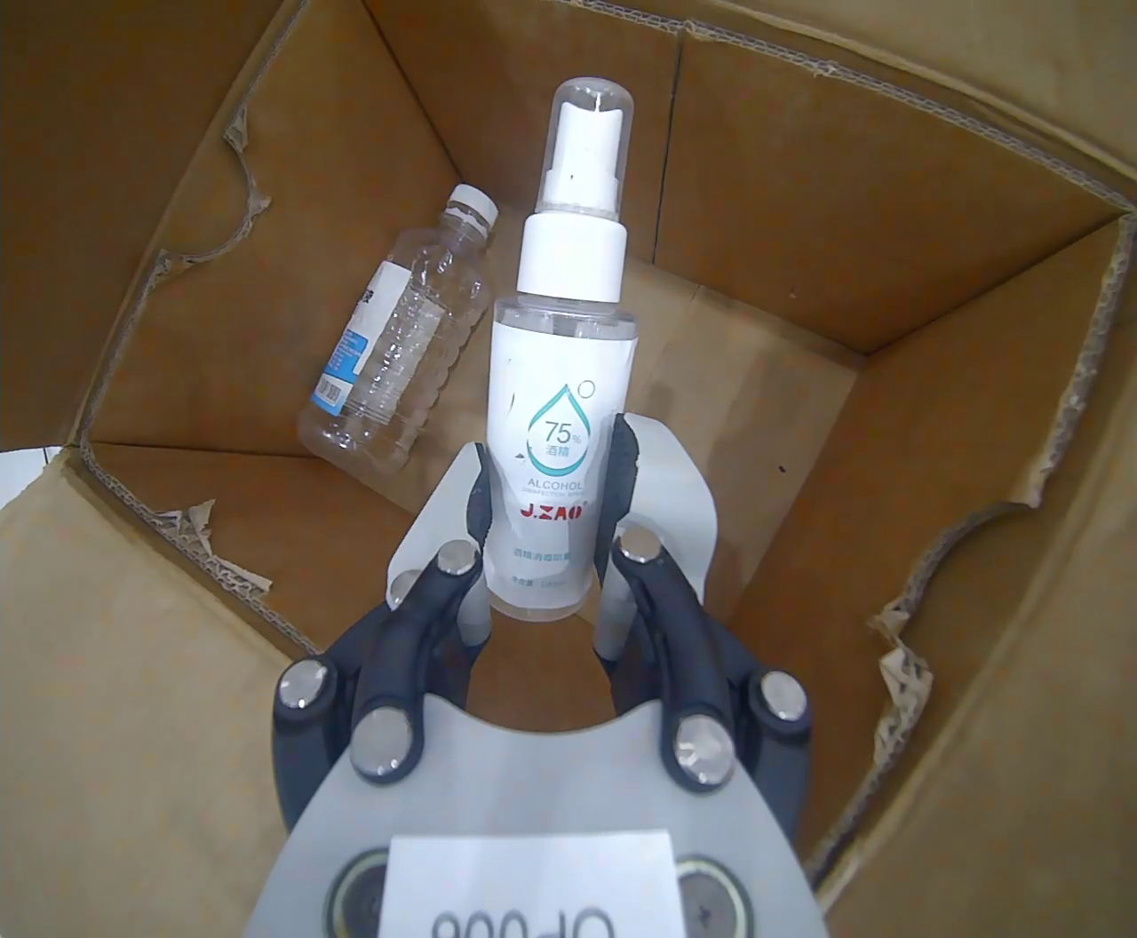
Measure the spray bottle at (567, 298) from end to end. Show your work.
Physical size ~ 14.4 cm
Edges: (544, 620), (583, 78)
Size in pixels = sqrt((583 - 544)**2 + (620 - 78)**2) = 543 px
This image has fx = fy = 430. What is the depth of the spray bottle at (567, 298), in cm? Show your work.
Depth = focal length * physical size / size in pixels = 430 * 14.4 / 543 = 11.4 cm
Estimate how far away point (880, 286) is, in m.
0.19
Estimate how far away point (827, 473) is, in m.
0.23
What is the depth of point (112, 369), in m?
0.16
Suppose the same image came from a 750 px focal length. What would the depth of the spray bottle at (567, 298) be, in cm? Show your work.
Depth = focal length * physical size / size in pixels = 750 * 14.4 / 543 = 19.9 cm
